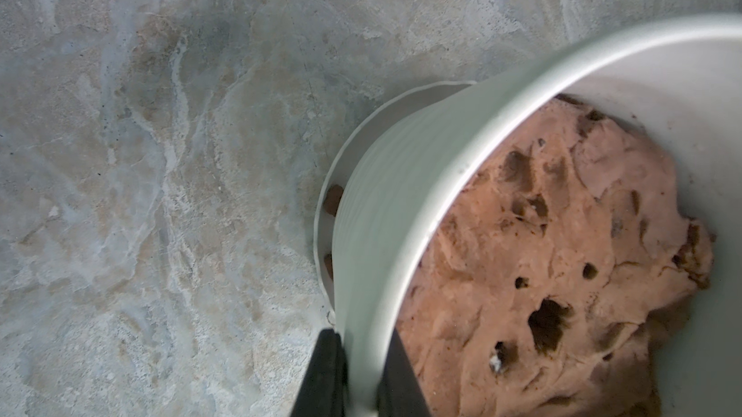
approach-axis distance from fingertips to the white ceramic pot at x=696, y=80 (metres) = 0.03
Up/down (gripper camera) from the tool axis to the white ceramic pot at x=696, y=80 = up
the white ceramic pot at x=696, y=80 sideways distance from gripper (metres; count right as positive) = 0.10
